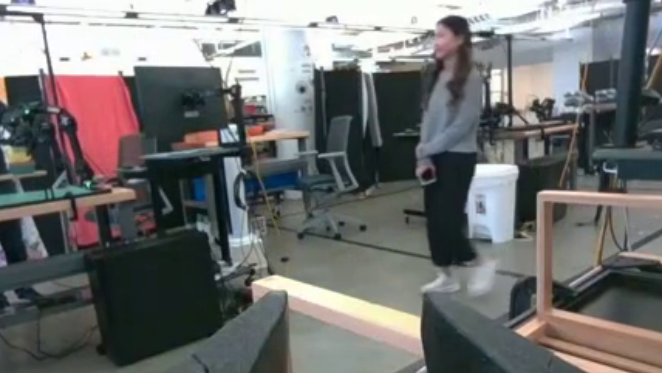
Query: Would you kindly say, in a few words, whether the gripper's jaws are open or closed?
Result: Open, with a gap between them
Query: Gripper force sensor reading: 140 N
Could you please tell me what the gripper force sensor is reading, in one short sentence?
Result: The gripper force sensor is reading 140 N.
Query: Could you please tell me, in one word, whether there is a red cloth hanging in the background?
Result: Yes
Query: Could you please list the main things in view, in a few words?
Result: Person, office chair, workbenches, white bin, black case, wooden frame, gripper jaws
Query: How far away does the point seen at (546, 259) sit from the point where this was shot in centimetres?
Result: Roughly 58 centimeters.
